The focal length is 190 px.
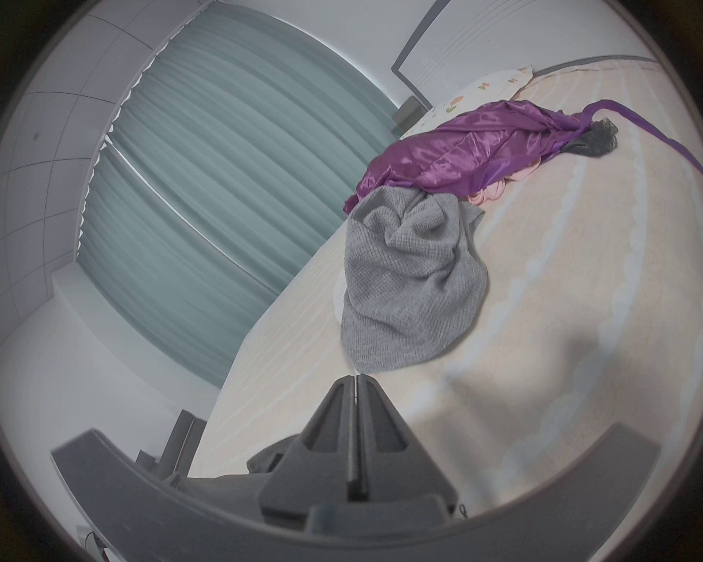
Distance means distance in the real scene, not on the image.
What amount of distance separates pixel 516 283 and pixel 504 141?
0.672ft

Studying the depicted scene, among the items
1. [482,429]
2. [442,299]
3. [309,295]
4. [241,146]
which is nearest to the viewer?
[482,429]

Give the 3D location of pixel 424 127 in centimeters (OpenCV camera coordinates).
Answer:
(28.0, -58.8, 57.5)

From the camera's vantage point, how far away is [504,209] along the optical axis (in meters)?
0.179

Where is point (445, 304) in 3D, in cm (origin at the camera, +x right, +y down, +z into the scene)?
(6.9, 1.7, 13.0)

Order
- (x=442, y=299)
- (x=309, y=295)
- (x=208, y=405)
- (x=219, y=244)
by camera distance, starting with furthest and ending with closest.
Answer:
(x=208, y=405), (x=219, y=244), (x=309, y=295), (x=442, y=299)

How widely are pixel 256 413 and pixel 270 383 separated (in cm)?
7.1

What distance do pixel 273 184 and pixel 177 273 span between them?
118.3cm

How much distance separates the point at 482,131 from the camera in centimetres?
18.5

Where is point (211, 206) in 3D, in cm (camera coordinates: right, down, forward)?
(-103.5, -55.5, 115.8)

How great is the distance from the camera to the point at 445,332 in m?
0.127

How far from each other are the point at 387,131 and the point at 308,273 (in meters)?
1.215

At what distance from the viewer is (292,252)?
139.4 centimetres

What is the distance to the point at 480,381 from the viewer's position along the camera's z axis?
10.5 centimetres

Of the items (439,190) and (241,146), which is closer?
(439,190)

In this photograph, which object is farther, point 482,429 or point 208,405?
point 208,405

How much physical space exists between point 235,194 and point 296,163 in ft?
1.606

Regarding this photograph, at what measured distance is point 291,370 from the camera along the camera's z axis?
333 mm

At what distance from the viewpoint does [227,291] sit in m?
1.451

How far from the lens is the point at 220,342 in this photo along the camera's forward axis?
1654 mm

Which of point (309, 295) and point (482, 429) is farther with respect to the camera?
point (309, 295)

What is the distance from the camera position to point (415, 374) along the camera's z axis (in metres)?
0.148

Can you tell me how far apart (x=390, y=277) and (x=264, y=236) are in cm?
137.1
